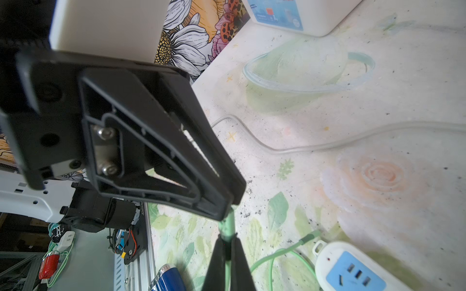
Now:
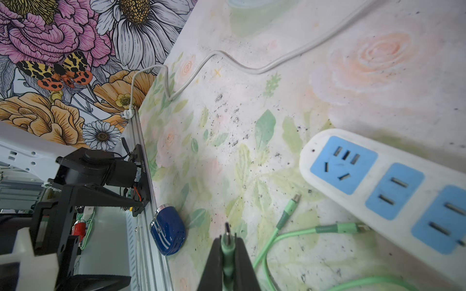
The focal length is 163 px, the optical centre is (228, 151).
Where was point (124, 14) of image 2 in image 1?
hidden
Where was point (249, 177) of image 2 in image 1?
[260, 256]
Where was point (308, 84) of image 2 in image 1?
[319, 181]
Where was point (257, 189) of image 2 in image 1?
[268, 272]
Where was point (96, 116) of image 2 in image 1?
hidden
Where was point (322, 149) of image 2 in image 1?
[336, 261]
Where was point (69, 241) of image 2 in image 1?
moved
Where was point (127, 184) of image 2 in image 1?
[122, 227]
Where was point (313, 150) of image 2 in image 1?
[328, 259]
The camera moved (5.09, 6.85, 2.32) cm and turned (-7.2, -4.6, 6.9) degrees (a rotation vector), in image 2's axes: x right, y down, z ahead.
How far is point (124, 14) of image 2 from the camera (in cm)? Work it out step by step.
In image 1: hidden, so can't triangulate
Depth ≈ 47.0 cm
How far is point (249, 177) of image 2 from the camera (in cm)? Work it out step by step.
In image 1: (260, 256)
Lens distortion: small, but non-square pixels can throw off triangulation
Depth ≈ 21.5 cm
